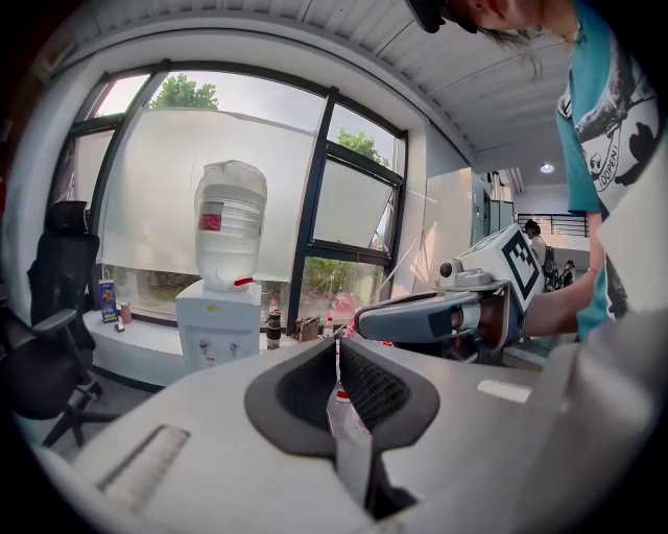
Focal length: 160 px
Prompt: Camera distance of the spot at pixel 270,200?
1) 197.4 cm
2) 752.9 cm
3) 385.5 cm
4) 101.1 cm
Response: 4

Prompt: how far away is the spot at pixel 380,169 from the camera in this shot
1) 279.0 cm
2) 130.2 cm
Response: 2

Prompt: How much farther off is the spot at pixel 325,304 than the spot at pixel 307,148?
1) 39.6 cm
2) 24.2 cm
3) 14.8 cm
4) 64.7 cm
Response: 1

